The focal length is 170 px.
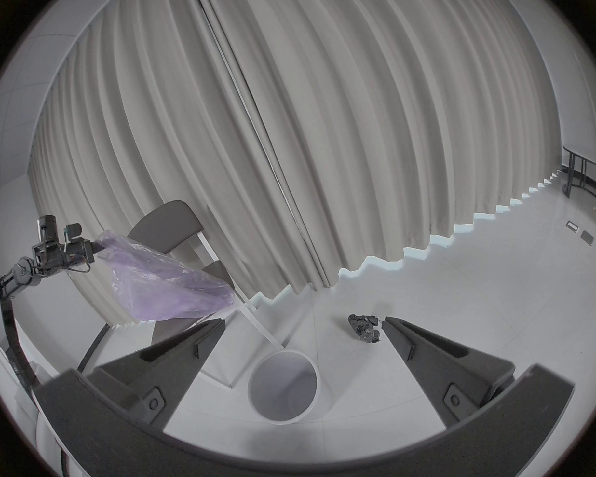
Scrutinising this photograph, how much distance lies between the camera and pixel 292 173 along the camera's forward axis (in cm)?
67.8

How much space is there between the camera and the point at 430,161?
2.166 ft

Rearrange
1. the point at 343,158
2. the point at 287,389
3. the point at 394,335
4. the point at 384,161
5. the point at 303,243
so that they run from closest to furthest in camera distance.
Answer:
the point at 394,335 < the point at 287,389 < the point at 384,161 < the point at 343,158 < the point at 303,243

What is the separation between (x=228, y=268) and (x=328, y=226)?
0.66 meters

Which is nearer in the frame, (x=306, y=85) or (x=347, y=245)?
(x=306, y=85)

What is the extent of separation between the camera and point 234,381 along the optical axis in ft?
2.09

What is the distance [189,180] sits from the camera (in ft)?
2.62

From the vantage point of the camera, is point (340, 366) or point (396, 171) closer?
point (340, 366)

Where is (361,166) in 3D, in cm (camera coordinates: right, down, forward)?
(28.8, -32.7, 69.9)

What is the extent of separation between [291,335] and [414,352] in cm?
84.5

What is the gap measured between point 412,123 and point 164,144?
121.4cm

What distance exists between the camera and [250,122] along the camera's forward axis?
0.58 metres

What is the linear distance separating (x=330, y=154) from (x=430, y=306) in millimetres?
801

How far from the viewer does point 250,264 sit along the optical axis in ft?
3.01

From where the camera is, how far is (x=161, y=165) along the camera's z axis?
69.8 cm

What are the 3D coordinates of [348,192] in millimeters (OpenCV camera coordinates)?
(246, -225, 786)

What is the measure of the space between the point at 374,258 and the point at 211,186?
101.1cm

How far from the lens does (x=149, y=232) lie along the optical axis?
64.0 cm

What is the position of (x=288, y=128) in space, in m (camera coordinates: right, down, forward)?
(-0.043, -0.476, 0.649)

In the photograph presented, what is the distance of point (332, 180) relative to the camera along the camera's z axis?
726mm

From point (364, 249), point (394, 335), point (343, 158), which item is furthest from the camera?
point (364, 249)

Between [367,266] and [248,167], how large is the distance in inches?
33.89

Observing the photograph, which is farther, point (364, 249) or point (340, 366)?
point (364, 249)
